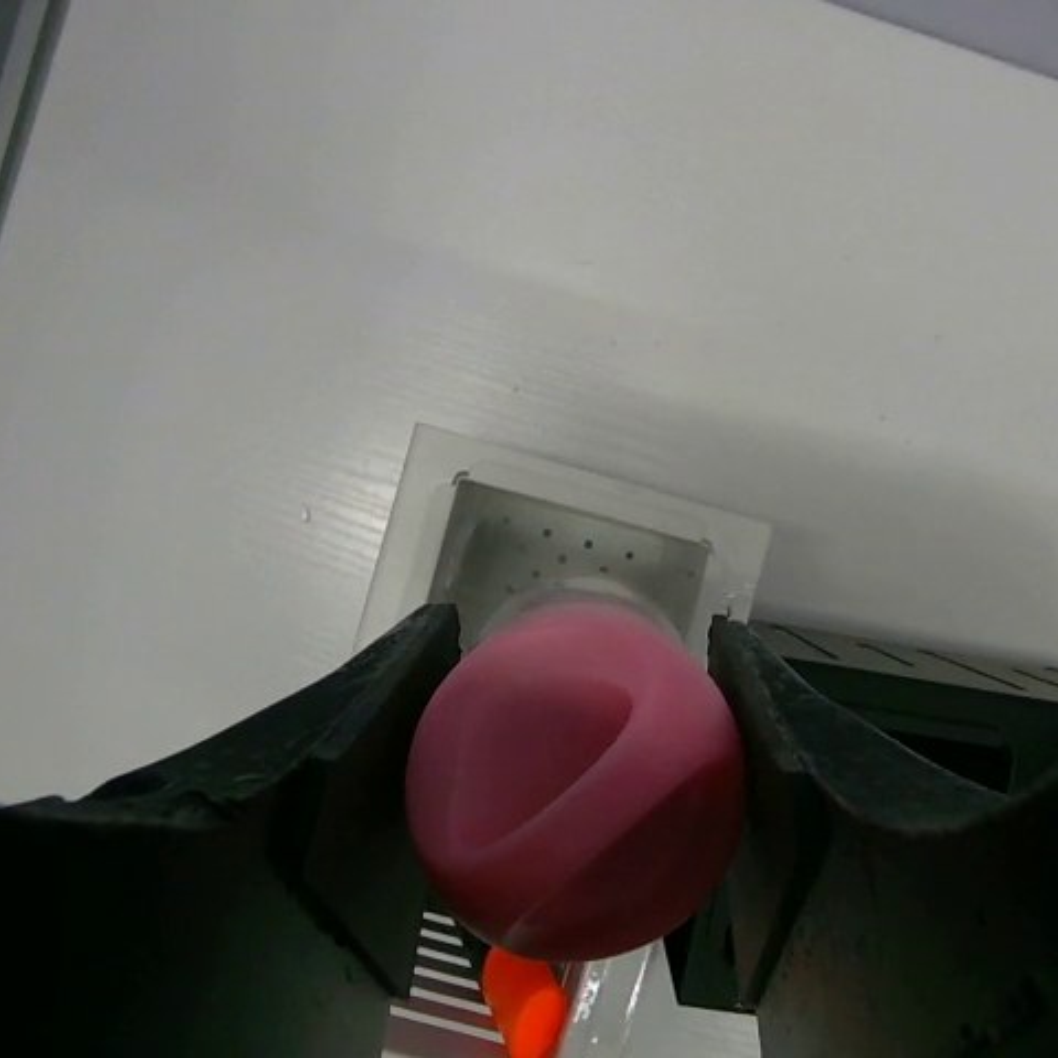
1. For this image, determine the depth of the pink stick located at x=576, y=772. Roughly is fine. Reply in plain English.
It's roughly 4 in from the lens.
2. is the pink stick located at x=576, y=772 thinner than 3.3 in across
yes
